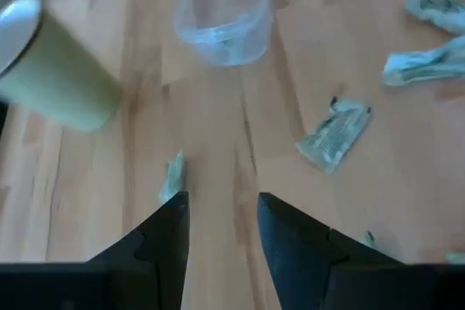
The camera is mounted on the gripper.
<question>Give the depth of the packet @ (171, 177) relative to the camera.</question>
<answer>0.252 m</answer>
<question>Which way should the end effector shift to line up with the packet @ (171, 177), left or right?</question>
<answer>left</answer>
